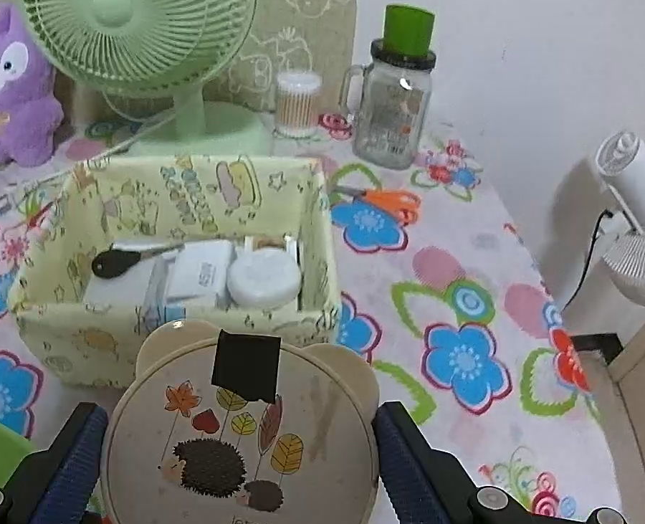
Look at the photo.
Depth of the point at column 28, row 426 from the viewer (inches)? 9.9in from the camera.
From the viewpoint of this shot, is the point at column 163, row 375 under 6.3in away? Yes.
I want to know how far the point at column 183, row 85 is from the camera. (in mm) 373mm, roughly.
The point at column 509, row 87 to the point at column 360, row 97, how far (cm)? My estimate is 29.3cm.
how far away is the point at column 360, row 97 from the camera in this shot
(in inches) Its depth is about 19.0in.
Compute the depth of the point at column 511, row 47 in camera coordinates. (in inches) It's about 22.1in away.
